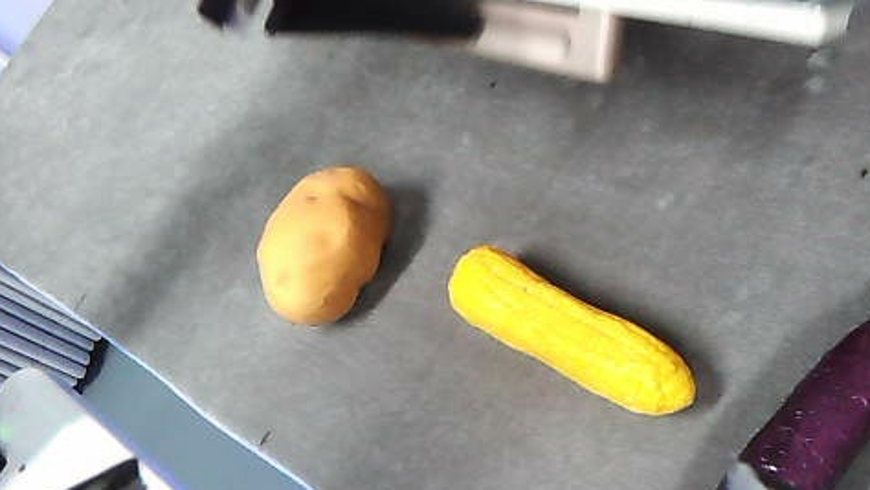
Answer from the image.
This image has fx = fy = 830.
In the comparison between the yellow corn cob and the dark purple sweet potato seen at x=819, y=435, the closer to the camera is the dark purple sweet potato.
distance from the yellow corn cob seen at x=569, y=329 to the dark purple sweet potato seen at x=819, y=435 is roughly 0.108 m
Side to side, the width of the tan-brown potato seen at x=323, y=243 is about 0.065 m.
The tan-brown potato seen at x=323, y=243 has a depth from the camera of 0.432 m.
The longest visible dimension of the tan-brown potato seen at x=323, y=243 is 0.092 m.
